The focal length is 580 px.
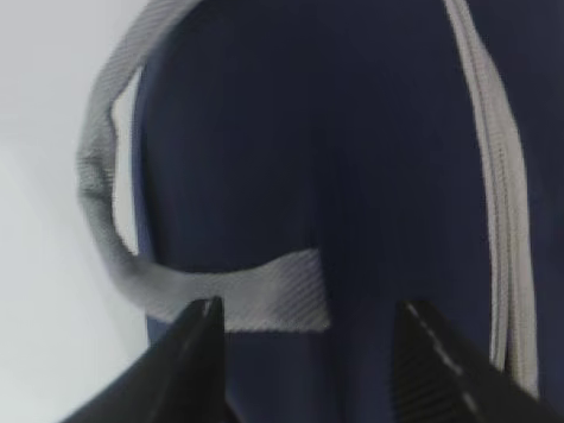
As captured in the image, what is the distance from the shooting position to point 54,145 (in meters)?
0.35

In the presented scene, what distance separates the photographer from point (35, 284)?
0.33m

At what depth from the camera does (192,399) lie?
3.63 inches

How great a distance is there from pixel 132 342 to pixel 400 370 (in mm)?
259

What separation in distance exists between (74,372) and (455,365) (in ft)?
0.94

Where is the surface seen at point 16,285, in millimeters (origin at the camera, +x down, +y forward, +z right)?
(40, 329, -146)

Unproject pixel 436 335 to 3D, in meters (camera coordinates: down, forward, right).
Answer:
(0.021, 0.099, 0.026)

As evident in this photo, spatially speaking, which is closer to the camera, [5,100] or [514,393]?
[514,393]

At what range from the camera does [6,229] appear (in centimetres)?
33.3

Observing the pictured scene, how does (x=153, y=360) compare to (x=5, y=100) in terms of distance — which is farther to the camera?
(x=5, y=100)

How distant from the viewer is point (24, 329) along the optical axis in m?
0.33

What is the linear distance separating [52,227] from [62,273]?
27mm

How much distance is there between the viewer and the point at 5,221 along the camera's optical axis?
1.093 feet

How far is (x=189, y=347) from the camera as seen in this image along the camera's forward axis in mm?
96

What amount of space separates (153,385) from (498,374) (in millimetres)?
50

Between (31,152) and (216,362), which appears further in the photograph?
(31,152)

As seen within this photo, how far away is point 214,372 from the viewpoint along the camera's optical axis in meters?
0.11

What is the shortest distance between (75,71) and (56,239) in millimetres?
103

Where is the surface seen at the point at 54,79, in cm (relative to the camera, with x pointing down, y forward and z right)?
(-8.0, 35.6, -13.7)

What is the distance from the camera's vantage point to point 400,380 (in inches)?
4.44
